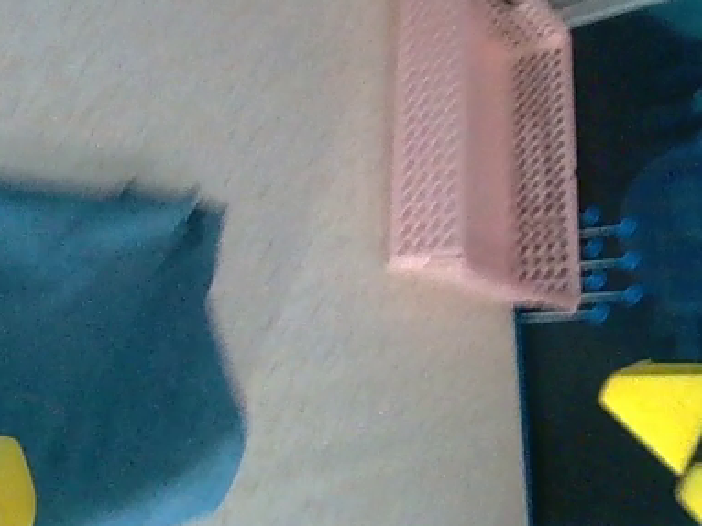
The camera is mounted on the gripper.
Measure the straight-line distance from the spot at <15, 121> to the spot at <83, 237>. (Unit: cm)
7.1 cm
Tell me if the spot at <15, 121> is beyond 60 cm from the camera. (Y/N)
N
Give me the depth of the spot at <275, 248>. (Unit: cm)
52.3 cm
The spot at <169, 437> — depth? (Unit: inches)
14.9 in
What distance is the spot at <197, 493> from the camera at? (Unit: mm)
397 mm
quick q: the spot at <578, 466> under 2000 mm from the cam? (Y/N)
Y
